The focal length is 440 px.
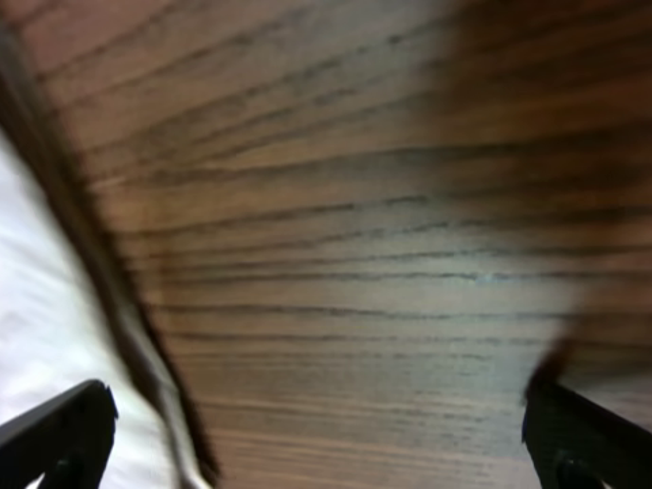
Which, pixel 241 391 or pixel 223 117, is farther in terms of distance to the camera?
pixel 241 391

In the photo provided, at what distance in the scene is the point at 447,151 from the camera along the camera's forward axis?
7.4 centimetres

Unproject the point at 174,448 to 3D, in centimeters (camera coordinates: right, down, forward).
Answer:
(-5.3, 7.1, 15.3)

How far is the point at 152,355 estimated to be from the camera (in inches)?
5.01

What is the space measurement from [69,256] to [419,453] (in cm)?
10.7

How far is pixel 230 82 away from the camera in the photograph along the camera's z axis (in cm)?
7.7

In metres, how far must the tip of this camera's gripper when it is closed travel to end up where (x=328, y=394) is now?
0.023

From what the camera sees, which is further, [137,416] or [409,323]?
[137,416]

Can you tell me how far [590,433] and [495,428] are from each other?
0.120ft

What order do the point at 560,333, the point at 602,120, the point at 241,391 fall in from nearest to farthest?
the point at 602,120 → the point at 560,333 → the point at 241,391

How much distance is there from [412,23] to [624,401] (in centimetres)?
8.8

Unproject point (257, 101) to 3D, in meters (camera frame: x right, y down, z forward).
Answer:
(-0.012, -0.026, 0.078)

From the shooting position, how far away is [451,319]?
0.093m

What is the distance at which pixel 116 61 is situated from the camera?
3.19 inches

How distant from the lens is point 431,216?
82mm

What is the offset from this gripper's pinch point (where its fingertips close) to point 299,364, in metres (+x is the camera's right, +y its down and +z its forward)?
(-0.005, -0.004, 0.019)

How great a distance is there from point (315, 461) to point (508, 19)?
127 mm

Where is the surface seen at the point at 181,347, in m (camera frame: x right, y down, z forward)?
(-0.040, 0.029, 0.122)

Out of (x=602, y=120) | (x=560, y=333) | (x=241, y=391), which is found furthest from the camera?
(x=241, y=391)

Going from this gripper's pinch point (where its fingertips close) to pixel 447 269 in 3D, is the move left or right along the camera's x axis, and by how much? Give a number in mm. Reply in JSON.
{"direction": "right", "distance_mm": 25}

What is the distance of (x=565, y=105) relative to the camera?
2.61 inches

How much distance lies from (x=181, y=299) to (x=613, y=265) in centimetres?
9.4

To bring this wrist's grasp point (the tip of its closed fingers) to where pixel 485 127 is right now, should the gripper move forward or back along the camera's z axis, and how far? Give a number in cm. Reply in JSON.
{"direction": "back", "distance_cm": 2.4}

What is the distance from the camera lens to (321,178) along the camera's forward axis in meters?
0.083

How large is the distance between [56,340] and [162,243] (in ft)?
0.209

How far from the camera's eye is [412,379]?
10.6 centimetres
